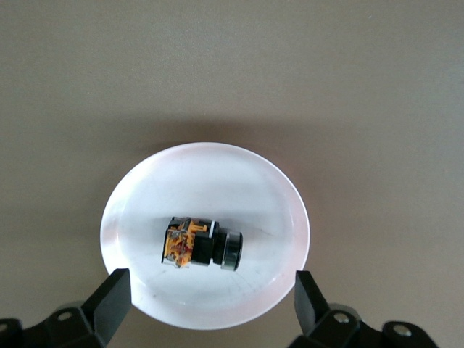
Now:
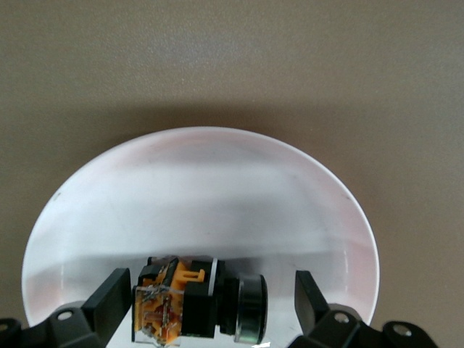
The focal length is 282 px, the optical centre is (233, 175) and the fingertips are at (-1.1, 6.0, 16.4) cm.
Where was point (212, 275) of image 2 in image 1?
[211, 229]
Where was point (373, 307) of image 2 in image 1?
[306, 255]
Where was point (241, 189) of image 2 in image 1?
[232, 179]
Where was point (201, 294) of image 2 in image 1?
[205, 236]
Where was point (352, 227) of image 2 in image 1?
[296, 208]
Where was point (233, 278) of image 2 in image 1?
[223, 232]
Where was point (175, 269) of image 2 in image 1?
[189, 223]
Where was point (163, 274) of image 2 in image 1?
[182, 225]
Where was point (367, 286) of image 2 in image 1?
[303, 243]
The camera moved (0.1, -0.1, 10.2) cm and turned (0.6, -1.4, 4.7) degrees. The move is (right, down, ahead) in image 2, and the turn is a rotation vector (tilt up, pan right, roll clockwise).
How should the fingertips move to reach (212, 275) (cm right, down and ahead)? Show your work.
Same point in image 1: (211, 229)
Lens distortion: small
With the camera's turn undone = (211, 229) rotated by (-0.6, 1.4, -4.7) degrees = (222, 233)
Disparity in y = 233 - 275 = -42 px
Pixels from centre = 233 - 175 = 58 px
Depth = (focal length * move down - pixels from centre * move ahead) / disparity = (282 * (-0.1) - 58 * 10.2) / (-42) = (-28.2 - 591.6) / (-42) = -619.8 / (-42) = 14.8 cm
Right of the camera = (x - centre x) * depth / focal length = (212 - 233) * 14.8 / 282 = -1.1 cm
Down from the camera = (y - centre y) * depth / focal length = (275 - 175) * 14.8 / 282 = 5.2 cm
From the fingertips = (right, down, depth) - fingertips = (-1.1, 5.2, 14.8) - (-1.1, 6.0, 16.4) = (0.0, -0.8, -1.6) cm
Between the fingers? yes
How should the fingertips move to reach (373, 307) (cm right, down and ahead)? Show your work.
Same point in image 1: (306, 255)
Lens distortion: small
With the camera's turn undone = (306, 255) rotated by (-0.6, 1.4, -4.7) degrees = (320, 252)
Disparity in y = 252 - 307 = -55 px
Pixels from centre = 252 - 175 = 77 px
Depth = (focal length * move down - pixels from centre * move ahead) / disparity = (282 * (-0.1) - 77 * 10.2) / (-55) = (-28.2 - 785.4) / (-55) = -813.6 / (-55) = 14.8 cm
Right of the camera: about 7.5 cm
Down from the camera: about 7.0 cm
From the fingertips = (right, down, depth) - fingertips = (7.5, 7.0, 14.8) - (-1.1, 6.0, 16.4) = (8.6, 1.0, -1.6) cm
Between the fingers? no
